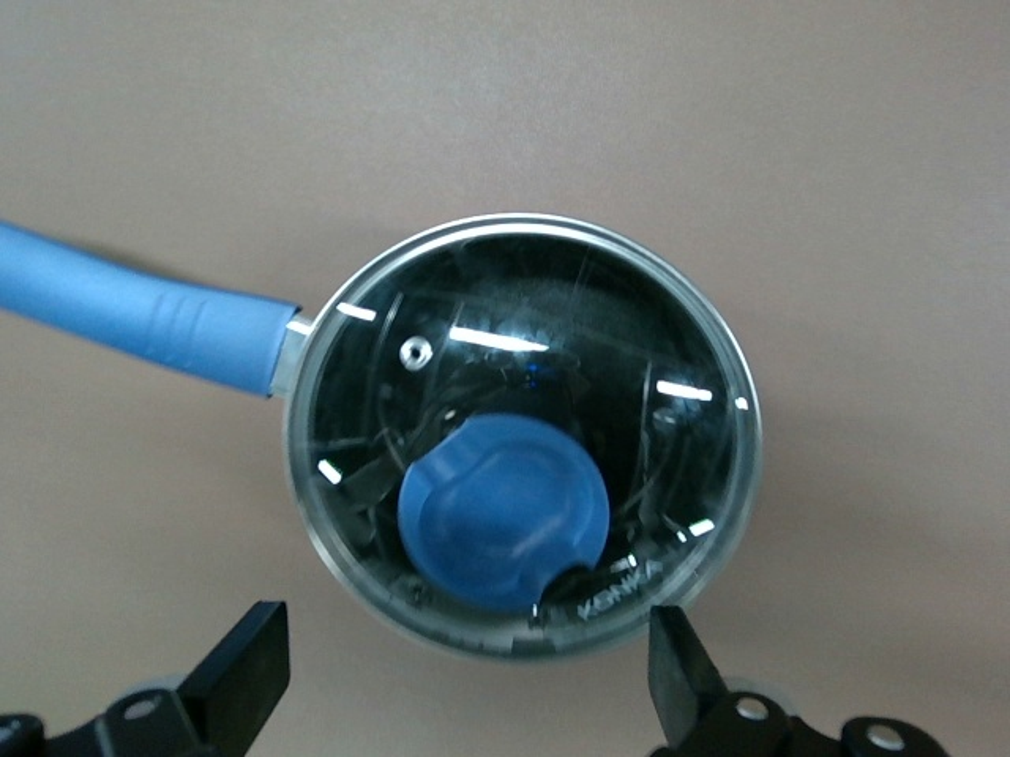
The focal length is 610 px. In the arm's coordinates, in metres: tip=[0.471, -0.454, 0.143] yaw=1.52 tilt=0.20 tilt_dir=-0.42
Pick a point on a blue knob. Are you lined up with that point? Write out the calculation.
Blue knob: at (502, 505)
Spot straight below the gripper: (479, 580)
Error right in the picture ≈ 0.008 m
Error up in the picture ≈ 0.022 m
Picture right, in the arm's axes = (cos(yaw), sin(yaw)) = (cos(1.52), sin(1.52)) = (0.051, 0.999)
Picture up, in the arm's axes = (-sin(yaw), cos(yaw)) = (-0.999, 0.051)
Move = error right · picture right + error up · picture up = 0.008 · (0.051, 0.999) + 0.022 · (-0.999, 0.051) = (-0.022, 0.009) m
Goal = tip + move = (0.471, -0.454) + (-0.022, 0.009) = (0.449, -0.445) m
Distance to move = √((-0.022)² + 0.009²) = 0.024 m
Lined up (within 0.02 m)? 0.024 ≥ 0.02, so no
